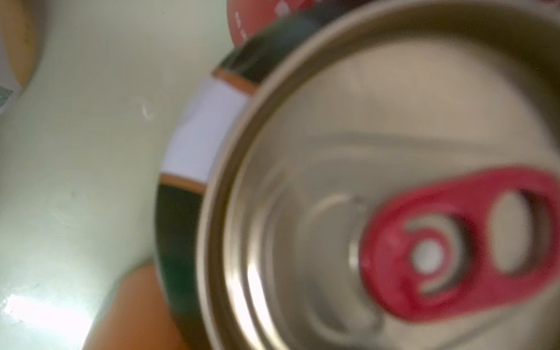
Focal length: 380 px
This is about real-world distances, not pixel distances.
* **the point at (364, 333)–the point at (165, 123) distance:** 4.7 inches
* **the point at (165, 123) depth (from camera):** 5.9 inches
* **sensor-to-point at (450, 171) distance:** 2.1 inches
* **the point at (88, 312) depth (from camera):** 5.6 inches
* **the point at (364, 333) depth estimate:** 2.0 inches
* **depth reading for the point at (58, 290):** 5.5 inches
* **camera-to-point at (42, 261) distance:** 5.4 inches
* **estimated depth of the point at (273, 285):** 1.9 inches
